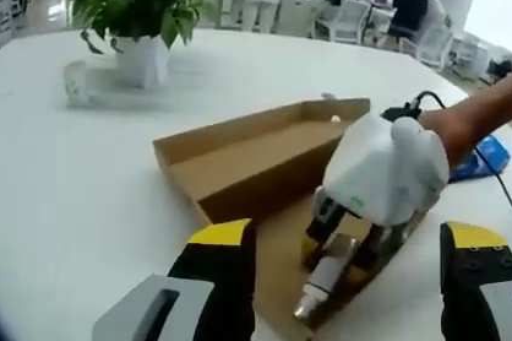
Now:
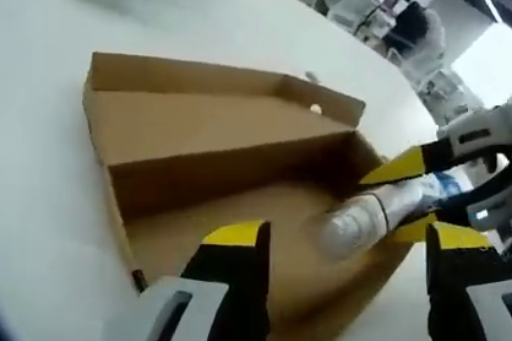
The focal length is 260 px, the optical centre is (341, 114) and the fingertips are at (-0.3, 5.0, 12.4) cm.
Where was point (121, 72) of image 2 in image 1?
[179, 148]
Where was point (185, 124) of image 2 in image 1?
[241, 161]
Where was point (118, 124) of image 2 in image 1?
[194, 177]
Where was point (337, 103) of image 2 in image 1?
[349, 108]
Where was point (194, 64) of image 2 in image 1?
[230, 122]
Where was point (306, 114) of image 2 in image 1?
[330, 125]
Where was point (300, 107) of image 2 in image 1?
[324, 122]
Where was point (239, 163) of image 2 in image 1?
[288, 173]
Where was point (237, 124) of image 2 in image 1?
[277, 149]
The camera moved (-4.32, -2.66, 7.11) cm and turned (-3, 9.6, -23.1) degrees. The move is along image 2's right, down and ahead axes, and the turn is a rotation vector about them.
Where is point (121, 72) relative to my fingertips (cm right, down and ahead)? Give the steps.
Same point in image 1: (179, 148)
Lens distortion: too large to triangulate
Depth ≈ 19.8 cm
Right of the camera ≈ -23.1 cm
Down from the camera ≈ -4.4 cm
Offset = (right, down, depth) − fingertips = (-23.1, -4.4, 19.8) − (-0.3, 5.0, 12.4) = (-22.8, -9.4, 7.4) cm
Between the fingers? no
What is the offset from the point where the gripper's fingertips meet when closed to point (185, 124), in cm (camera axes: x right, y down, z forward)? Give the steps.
Same point in image 1: (241, 161)
Lens distortion: noticeable, but triangulation still works here
With the camera's turn undone = (241, 161) rotated by (3, -9.6, 23.1) degrees = (180, 95)
Disparity in y = 95 − 124 = -29 px
Pixels from centre = 95 − 114 = -19 px
Depth = (focal length × move down − pixels from centre × move ahead) ÷ disparity = (260 × (-2.66) − (-19) × 7.11) ÷ (-29) = (-691.6 − (-135.09)) ÷ (-29) = -556.51 ÷ (-29) = 19.2 cm
Right of the camera ≈ -13.2 cm
Down from the camera ≈ 0.9 cm
Offset = (right, down, depth) − fingertips = (-13.2, 0.9, 19.2) − (-0.3, 5.0, 12.4) = (-12.9, -4.1, 6.8) cm
Between the fingers? no
